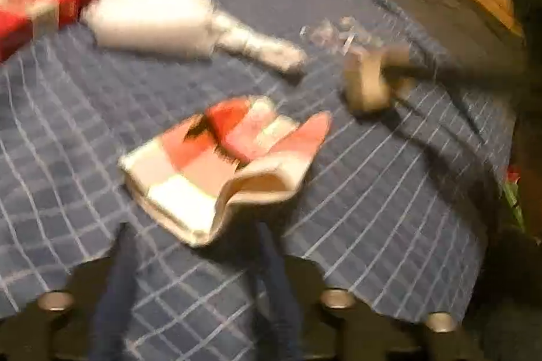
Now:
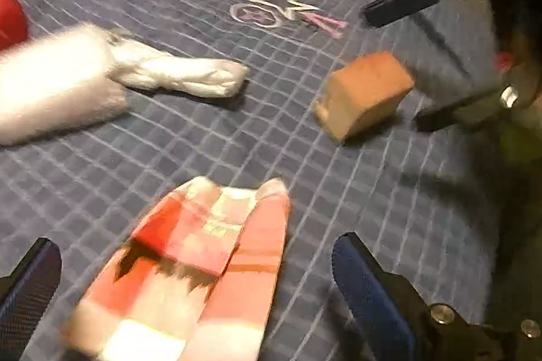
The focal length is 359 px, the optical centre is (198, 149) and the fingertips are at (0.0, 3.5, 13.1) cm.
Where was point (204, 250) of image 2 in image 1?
[253, 151]
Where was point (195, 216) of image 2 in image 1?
[253, 125]
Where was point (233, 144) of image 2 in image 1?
[285, 103]
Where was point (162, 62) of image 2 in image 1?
[247, 33]
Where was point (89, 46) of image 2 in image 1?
[195, 3]
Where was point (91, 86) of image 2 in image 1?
[189, 30]
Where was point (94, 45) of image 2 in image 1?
[200, 3]
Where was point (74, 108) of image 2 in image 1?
[170, 41]
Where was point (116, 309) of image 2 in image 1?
[176, 162]
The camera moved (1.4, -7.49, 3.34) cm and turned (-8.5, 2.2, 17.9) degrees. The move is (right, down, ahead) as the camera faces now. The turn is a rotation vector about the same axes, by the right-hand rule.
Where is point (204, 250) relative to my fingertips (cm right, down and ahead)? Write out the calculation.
Match in image 1: (253, 151)
Lens distortion: small
Without the rotation = (253, 151) rotated by (8.5, -2.2, -17.9) degrees = (229, 83)
Disparity in y = 83 - 250 = -167 px
Pixels from centre = 83 - 149 = -66 px
Depth = (focal length × move down - pixels from centre × move ahead) / disparity = (359 × (-7.49) - (-66) × 3.34) / (-167) = (-2688.91 - (-220.44)) / (-167) = -2468.47 / (-167) = 14.8 cm
Right of the camera = (x - centre x) × depth / focal length = (204 - 198) × 14.8 / 359 = 0.2 cm
Down from the camera = (y - centre y) × depth / focal length = (250 - 149) × 14.8 / 359 = 4.2 cm
Offset = (right, down, depth) - fingertips = (0.2, 4.2, 14.8) - (0.0, 3.5, 13.1) = (0.2, 0.7, 1.7) cm
Between the fingers? maybe
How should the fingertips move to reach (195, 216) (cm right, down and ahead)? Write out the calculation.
Match in image 1: (253, 125)
Lens distortion: small
Without the rotation = (253, 125) rotated by (8.5, -2.2, -17.9) degrees = (222, 58)
Disparity in y = 58 - 216 = -158 px
Pixels from centre = 58 - 149 = -91 px
Depth = (focal length × move down - pixels from centre × move ahead) / disparity = (359 × (-7.49) - (-91) × 3.34) / (-158) = (-2688.91 - (-303.94)) / (-158) = -2384.97 / (-158) = 15.1 cm
Right of the camera = (x - centre x) × depth / focal length = (195 - 198) × 15.1 / 359 = -0.1 cm
Down from the camera = (y - centre y) × depth / focal length = (216 - 149) × 15.1 / 359 = 2.8 cm
Offset = (right, down, depth) - fingertips = (-0.1, 2.8, 15.1) - (0.0, 3.5, 13.1) = (-0.1, -0.7, 2.0) cm
Between the fingers? no
